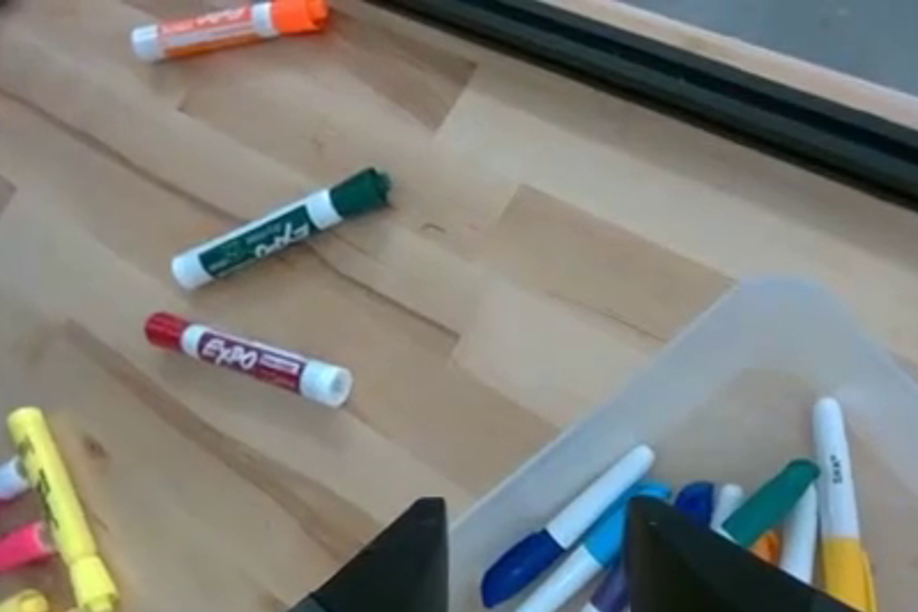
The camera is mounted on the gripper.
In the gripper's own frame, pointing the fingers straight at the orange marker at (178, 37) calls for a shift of 7.0 inches left and 4.1 inches up.
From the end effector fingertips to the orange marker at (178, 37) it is 16.5 inches.
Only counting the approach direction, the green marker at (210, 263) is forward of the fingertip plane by 11.0 inches.
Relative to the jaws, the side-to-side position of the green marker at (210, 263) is 5.7 inches left.
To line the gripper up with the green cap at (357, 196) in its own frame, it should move 2.6 inches left and 1.0 inches up.
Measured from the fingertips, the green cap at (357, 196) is 11.0 inches away.
